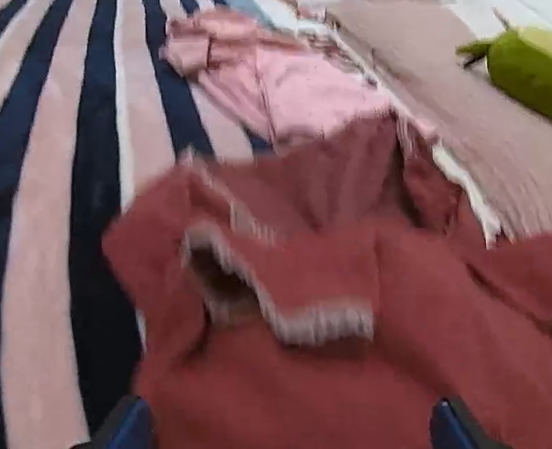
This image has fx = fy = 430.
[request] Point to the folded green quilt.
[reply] no folded green quilt in this image
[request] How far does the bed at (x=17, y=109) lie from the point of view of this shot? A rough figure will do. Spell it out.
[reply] twenty-nine centimetres
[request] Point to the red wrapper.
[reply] no red wrapper in view
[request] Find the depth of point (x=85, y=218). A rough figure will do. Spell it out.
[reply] twenty-three centimetres
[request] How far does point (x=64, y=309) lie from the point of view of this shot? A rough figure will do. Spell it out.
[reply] eighteen centimetres
